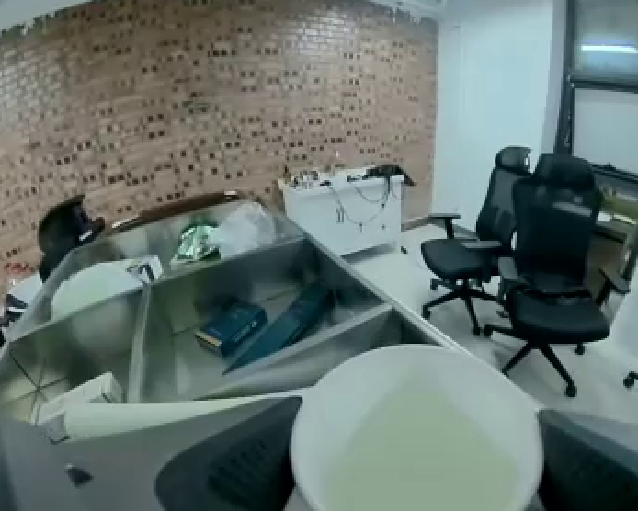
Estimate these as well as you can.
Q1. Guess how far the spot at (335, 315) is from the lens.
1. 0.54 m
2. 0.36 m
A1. 2

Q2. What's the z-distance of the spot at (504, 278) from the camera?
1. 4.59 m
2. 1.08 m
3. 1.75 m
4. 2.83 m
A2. 2

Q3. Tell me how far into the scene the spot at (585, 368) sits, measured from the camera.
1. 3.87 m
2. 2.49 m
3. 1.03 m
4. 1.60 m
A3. 3

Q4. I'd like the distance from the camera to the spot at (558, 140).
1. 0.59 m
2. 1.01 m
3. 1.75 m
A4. 3

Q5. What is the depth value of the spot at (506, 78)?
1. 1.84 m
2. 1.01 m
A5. 1

